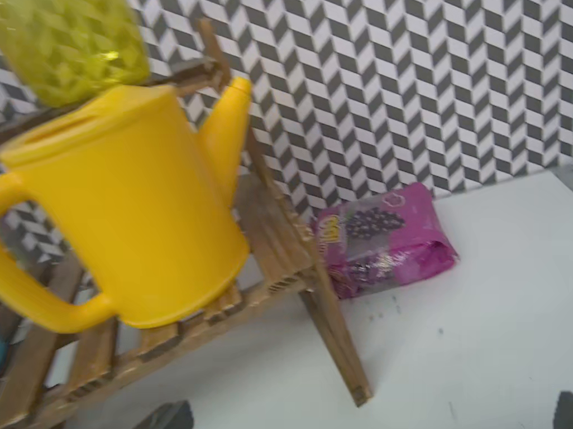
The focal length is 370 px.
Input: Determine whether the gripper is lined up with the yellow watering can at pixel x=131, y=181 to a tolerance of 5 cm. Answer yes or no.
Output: no
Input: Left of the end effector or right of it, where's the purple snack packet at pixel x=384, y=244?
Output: right
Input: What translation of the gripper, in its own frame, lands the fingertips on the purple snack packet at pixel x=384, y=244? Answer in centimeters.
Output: right by 4.1 cm, down by 14.5 cm, forward by 29.1 cm
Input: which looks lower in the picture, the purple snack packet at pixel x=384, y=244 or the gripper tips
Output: the gripper tips
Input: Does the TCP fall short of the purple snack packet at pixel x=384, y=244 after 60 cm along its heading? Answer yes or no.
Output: no
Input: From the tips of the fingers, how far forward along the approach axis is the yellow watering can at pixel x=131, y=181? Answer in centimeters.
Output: 11.7 cm
